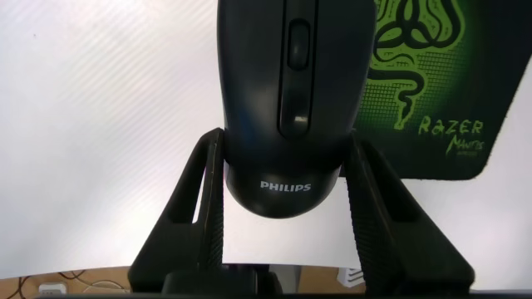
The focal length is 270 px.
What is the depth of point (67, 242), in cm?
26.4
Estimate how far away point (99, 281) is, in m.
1.079
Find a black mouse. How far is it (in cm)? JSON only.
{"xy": [296, 42], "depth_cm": 8.9}
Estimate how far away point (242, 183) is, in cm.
11.3
